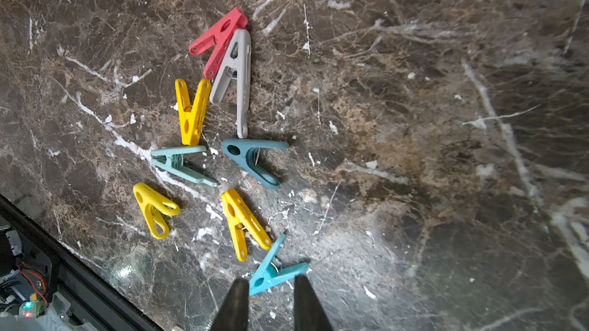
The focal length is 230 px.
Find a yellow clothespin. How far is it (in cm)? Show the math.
Location: (156, 206)
Edge pixels: (143, 214), (172, 201)
Apparent span = sqrt((172 - 143)^2 + (214 - 201)^2) = 32 px
Actual span ≈ 3.2 cm
Depth = focal length * actual span / apparent span = 230 * 3.2 / 32 = 23.0 cm
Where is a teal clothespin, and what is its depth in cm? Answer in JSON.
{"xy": [169, 156], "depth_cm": 21.0}
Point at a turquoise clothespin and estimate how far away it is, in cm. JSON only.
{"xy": [267, 277], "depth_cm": 18.1}
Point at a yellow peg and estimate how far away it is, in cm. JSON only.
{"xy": [192, 114], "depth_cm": 20.0}
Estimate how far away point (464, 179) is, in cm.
14.0
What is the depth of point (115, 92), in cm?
25.2
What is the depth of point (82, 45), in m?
0.269
